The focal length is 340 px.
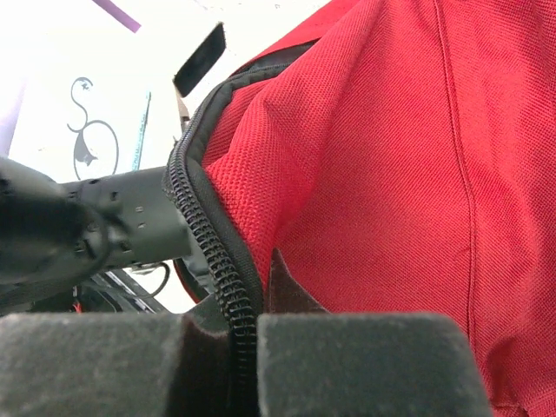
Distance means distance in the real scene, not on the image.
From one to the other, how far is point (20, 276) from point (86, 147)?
341 millimetres

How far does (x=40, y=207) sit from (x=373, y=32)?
19.2 cm

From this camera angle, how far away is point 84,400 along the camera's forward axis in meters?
0.028

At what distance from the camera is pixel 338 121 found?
186 millimetres

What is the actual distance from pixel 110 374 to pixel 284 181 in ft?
0.370

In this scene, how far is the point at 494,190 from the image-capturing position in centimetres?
19.4

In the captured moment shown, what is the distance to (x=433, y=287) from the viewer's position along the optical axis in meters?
0.197

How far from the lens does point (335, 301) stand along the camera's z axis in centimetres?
18.8

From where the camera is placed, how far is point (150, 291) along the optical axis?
0.409 meters

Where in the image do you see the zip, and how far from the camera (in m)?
[213,253], 0.097 m

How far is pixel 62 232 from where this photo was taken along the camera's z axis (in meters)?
0.160

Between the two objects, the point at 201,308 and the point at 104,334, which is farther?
the point at 201,308

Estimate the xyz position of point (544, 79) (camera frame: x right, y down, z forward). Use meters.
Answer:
(0.137, -0.068, 0.175)

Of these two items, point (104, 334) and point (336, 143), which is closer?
point (104, 334)

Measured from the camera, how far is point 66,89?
1.527 feet

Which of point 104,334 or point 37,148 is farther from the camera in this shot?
point 37,148

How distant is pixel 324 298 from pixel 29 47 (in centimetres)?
61.4

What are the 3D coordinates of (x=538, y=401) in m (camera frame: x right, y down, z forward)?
(0.143, 0.106, 0.187)
